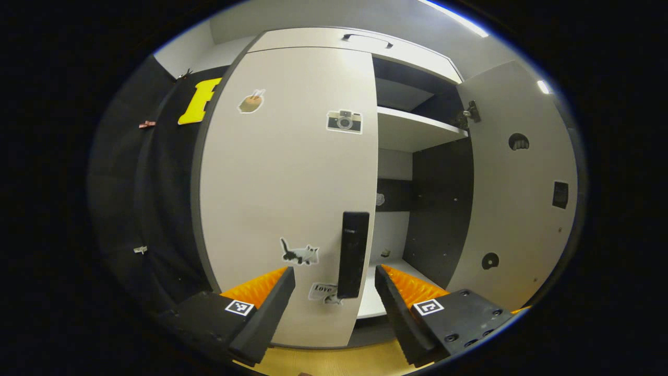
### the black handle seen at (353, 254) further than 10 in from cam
nope

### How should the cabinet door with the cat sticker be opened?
Grip its black handle firmly and pull gently so the door swings open smoothly.

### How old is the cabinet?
I can't tell the cabinet's age from this photo.

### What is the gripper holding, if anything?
Nothing, its jaws are open.

